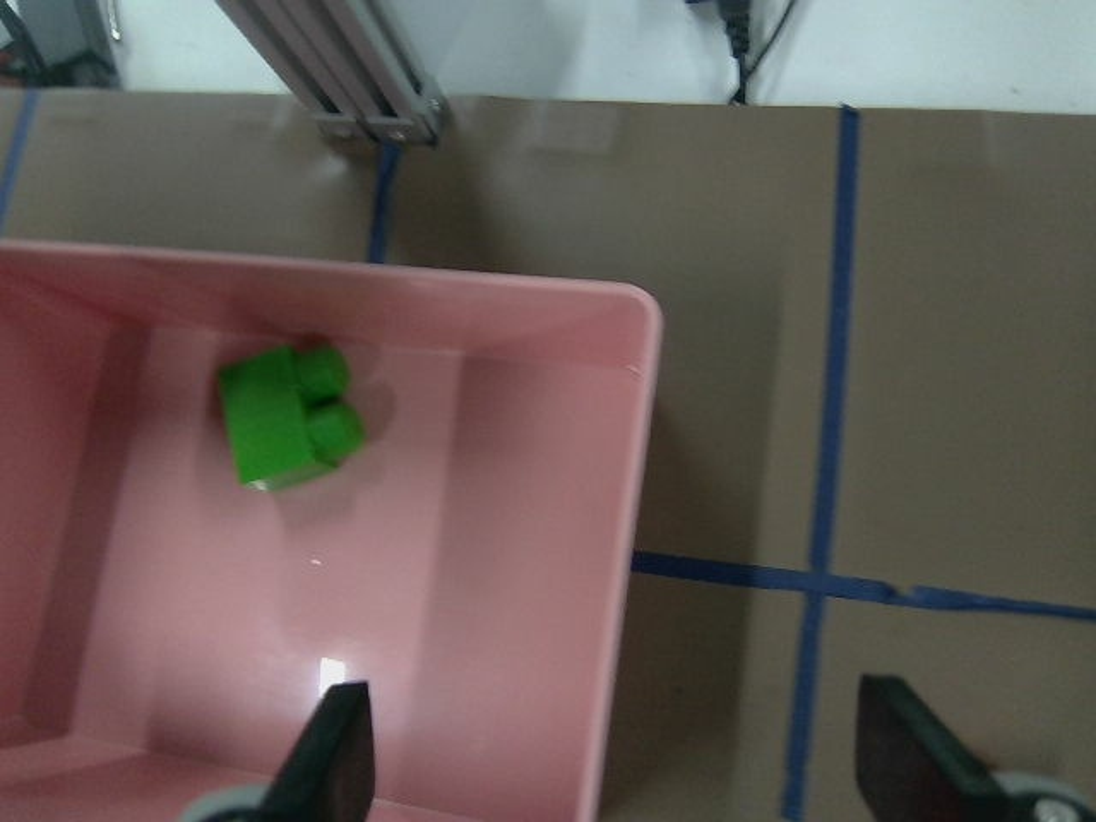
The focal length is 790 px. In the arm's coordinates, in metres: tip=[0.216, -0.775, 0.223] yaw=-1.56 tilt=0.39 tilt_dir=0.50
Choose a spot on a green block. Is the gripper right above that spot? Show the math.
Green block: pixel (286, 420)
Spot straight below the gripper: (670, 648)
Gap right in the picture: about -0.177 m
Gap up in the picture: about 0.110 m
Picture right, in the arm's axes = (cos(yaw), sin(yaw)) = (cos(-1.56), sin(-1.56)) = (0.011, -1.000)
Picture up, in the arm's axes = (-sin(yaw), cos(yaw)) = (1.000, 0.011)
Move = gap right * picture right + gap up * picture up = -0.177 * (0.011, -1.000) + 0.110 * (1.000, 0.011) = (0.108, 0.178) m
Goal = tip + move = (0.216, -0.775) + (0.108, 0.178) = (0.324, -0.597) m
Length of the move = sqrt(0.108^2 + 0.178^2) = 0.208 m
Lined up (within 0.02 m)? 0.208 >= 0.02, so no
